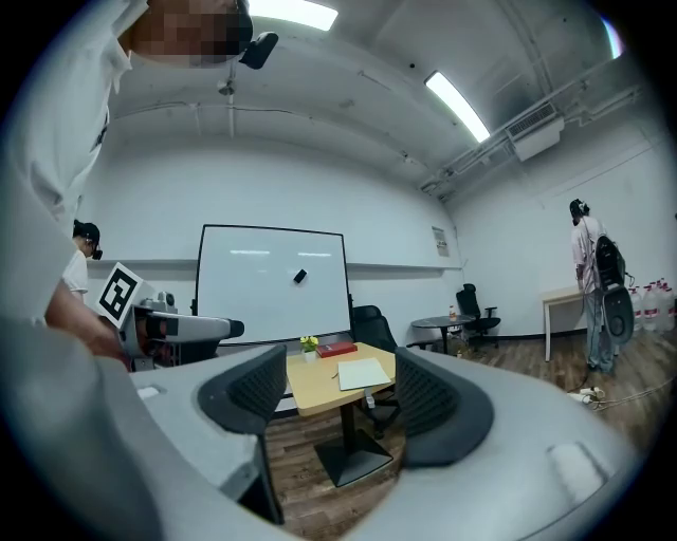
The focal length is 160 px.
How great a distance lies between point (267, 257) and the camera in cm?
117.9

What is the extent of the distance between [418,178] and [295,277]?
282.2 centimetres

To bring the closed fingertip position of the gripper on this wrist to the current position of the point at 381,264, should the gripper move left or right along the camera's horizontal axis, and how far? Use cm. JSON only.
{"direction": "right", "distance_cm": 50.6}

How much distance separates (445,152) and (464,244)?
5.868 feet

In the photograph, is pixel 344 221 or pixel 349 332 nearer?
pixel 349 332

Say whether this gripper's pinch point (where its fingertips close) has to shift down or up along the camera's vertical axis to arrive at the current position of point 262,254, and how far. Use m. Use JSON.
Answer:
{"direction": "up", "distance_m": 0.180}

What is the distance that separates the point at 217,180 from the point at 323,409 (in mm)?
1981

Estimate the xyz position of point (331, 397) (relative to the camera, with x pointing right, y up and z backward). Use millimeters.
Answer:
(-26, -469, -500)

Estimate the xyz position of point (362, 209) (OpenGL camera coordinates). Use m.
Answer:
(0.294, 0.760, -1.921)

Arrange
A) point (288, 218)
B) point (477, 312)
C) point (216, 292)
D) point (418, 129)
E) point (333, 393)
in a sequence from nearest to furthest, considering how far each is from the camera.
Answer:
1. point (333, 393)
2. point (216, 292)
3. point (288, 218)
4. point (418, 129)
5. point (477, 312)

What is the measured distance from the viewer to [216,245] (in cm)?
102.8

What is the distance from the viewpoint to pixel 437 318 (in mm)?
1876

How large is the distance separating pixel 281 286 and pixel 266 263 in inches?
8.53

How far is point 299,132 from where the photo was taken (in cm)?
161.1

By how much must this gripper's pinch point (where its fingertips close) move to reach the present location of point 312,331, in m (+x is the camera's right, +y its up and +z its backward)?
(-0.197, -0.423, -1.097)

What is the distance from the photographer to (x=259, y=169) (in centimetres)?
147.4

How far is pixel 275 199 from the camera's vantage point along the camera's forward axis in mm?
1481

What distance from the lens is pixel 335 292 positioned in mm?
1360

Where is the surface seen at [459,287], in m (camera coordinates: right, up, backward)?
(2.351, -0.339, -2.689)

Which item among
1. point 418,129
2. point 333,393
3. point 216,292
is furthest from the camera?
point 418,129

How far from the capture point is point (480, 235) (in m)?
2.433

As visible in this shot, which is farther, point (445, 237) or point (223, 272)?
point (445, 237)

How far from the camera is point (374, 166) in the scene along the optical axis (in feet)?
7.449

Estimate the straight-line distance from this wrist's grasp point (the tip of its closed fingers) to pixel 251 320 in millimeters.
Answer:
1152

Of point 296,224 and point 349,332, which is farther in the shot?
point 296,224

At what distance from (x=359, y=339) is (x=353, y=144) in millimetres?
2446

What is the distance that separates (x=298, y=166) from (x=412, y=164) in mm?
1835
